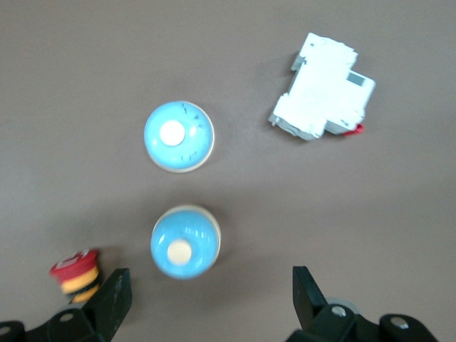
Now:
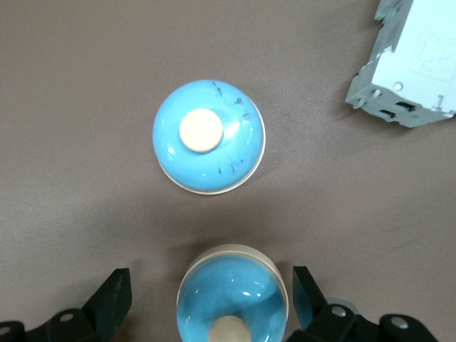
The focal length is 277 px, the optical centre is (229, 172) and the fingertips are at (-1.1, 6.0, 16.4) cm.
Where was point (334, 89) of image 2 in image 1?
[262, 111]
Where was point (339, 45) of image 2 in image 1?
[268, 83]
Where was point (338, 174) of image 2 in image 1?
[259, 166]
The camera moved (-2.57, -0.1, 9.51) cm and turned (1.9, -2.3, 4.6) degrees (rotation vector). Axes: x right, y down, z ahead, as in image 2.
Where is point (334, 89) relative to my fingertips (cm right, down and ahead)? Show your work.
Match in image 1: (262, 111)
Lens distortion: small
With the camera's turn undone = (262, 111) rotated by (-1.9, 2.3, -4.6) degrees = (268, 117)
Parallax in x = 268 − 334 = -66 px
Pixels from centre = 268 − 229 = 39 px
Depth = (focal length × move right − pixels from centre × move ahead) ÷ parallax = (277 × (-2.57) − 39 × 9.51) ÷ (-66) = (-711.89 − 370.89) ÷ (-66) = -1082.78 ÷ (-66) = 16.4 cm
Right of the camera = (x − centre x) × depth ÷ focal length = (334 − 229) × 16.4 ÷ 277 = 6.2 cm
Down from the camera = (y − centre y) × depth ÷ focal length = (89 − 172) × 16.4 ÷ 277 = -4.9 cm
From the fingertips = (right, down, depth) − fingertips = (6.2, -4.9, 16.4) − (-1.1, 6.0, 16.4) = (7.3, -10.9, 0.0) cm
Would closing now pinch that exact spot? no
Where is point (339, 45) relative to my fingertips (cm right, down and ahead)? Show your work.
Match in image 1: (268, 83)
Lens distortion: small
With the camera's turn undone = (268, 83) rotated by (-1.9, 2.3, -4.6) degrees = (272, 89)
Parallax in x = 272 − 339 = -67 px
Pixels from centre = 272 − 229 = 43 px
Depth = (focal length × move right − pixels from centre × move ahead) ÷ parallax = (277 × (-2.57) − 43 × 9.51) ÷ (-67) = (-711.89 − 408.93) ÷ (-67) = -1120.82 ÷ (-67) = 16.7 cm
Right of the camera = (x − centre x) × depth ÷ focal length = (339 − 229) × 16.7 ÷ 277 = 6.6 cm
Down from the camera = (y − centre y) × depth ÷ focal length = (45 − 172) × 16.7 ÷ 277 = -7.7 cm
From the fingertips = (right, down, depth) − fingertips = (6.6, -7.7, 16.7) − (-1.1, 6.0, 16.4) = (7.7, -13.7, 0.3) cm
Would closing now pinch that exact spot? no
